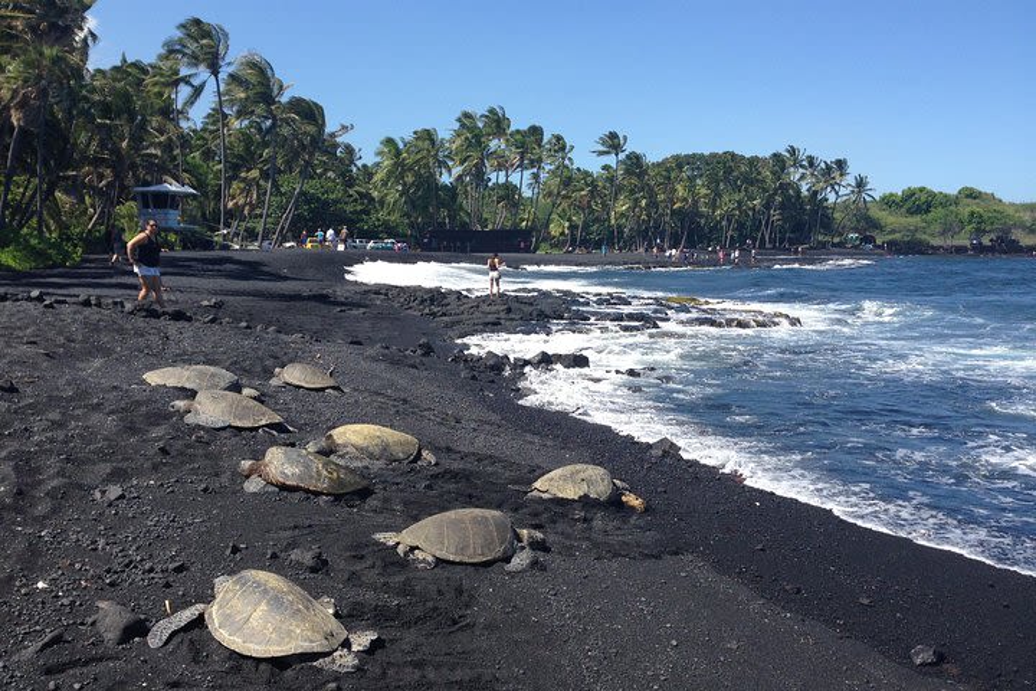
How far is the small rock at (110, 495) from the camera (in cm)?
637.9
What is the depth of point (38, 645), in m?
4.574
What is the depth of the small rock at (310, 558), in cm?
583.2
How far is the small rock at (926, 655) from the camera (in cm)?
562.5
